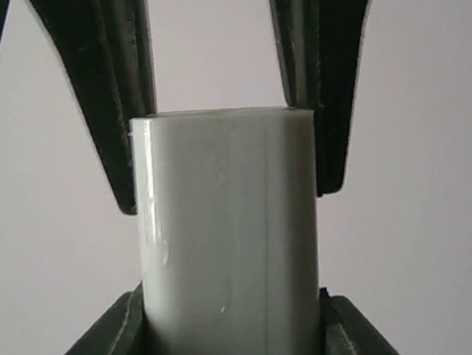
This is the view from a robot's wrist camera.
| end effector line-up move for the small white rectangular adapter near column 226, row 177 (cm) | left by 0.2; up by 3.2 |
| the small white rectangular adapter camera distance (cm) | 8.0 |
